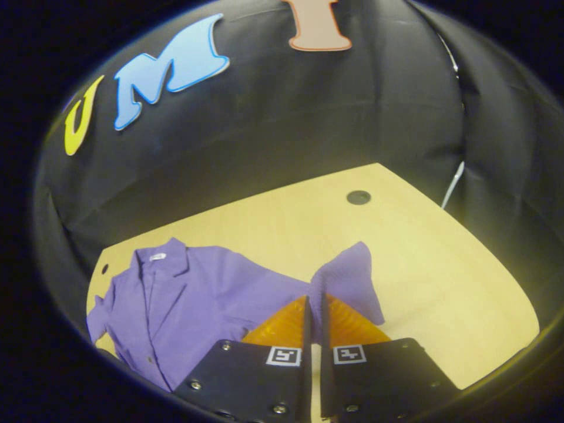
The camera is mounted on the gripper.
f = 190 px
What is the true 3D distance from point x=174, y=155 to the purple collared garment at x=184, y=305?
38.8 centimeters.
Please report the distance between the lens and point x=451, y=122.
32.2 centimeters.
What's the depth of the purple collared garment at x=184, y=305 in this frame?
26.1 centimeters.
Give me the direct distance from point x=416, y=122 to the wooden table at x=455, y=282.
47.1 centimeters.
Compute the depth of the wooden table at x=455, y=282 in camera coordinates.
15.5 centimeters.
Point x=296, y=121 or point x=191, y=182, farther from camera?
Point x=191, y=182.
